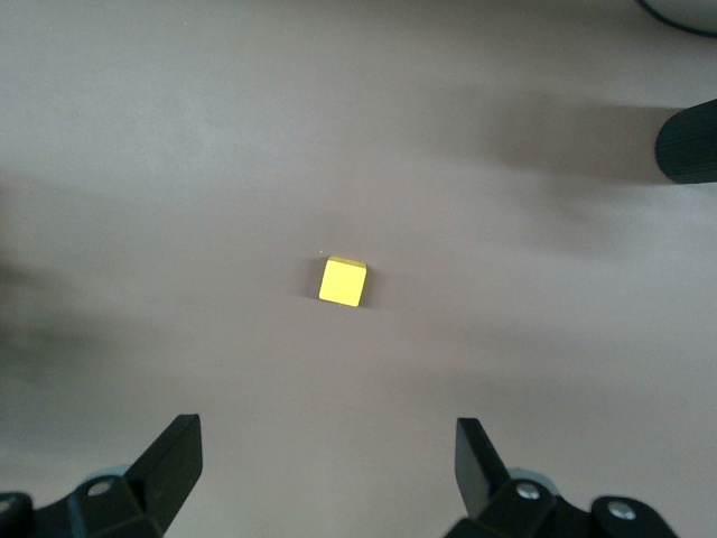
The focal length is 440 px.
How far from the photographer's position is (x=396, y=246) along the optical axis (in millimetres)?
573

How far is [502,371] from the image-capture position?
1.959 ft

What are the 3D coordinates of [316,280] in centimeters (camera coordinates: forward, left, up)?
(58.0, 6.0, -1.3)

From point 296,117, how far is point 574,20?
1.195 feet

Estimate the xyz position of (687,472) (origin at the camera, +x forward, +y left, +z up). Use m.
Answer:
(0.618, -0.469, -0.290)

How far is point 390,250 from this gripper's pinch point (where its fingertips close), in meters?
0.422

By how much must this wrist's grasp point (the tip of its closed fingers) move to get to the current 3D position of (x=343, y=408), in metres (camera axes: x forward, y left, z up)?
(0.442, 0.014, -0.133)

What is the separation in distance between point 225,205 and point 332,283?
178 millimetres

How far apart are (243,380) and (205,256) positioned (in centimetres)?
17.9

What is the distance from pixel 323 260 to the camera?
57.6cm

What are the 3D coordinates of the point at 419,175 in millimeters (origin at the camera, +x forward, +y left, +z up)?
(559, -75, 123)

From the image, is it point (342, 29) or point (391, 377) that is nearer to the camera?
point (342, 29)

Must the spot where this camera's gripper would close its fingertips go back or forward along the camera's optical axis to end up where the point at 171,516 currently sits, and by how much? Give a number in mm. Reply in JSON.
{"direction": "back", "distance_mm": 38}

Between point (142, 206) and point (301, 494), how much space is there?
0.460 m

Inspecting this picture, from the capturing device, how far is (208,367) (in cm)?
59.8

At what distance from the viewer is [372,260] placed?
0.576 meters

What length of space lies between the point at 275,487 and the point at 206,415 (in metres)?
0.145

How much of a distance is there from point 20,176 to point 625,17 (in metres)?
0.794

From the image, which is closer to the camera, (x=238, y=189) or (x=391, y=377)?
(x=238, y=189)

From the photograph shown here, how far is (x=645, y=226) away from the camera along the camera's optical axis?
56.7cm

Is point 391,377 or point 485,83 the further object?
point 391,377

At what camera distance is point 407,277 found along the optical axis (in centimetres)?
57.9

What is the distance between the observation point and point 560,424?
60.8 cm

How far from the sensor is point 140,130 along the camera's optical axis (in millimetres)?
551

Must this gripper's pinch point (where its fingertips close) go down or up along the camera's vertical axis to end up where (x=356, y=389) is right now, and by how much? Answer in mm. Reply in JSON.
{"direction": "down", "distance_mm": 105}
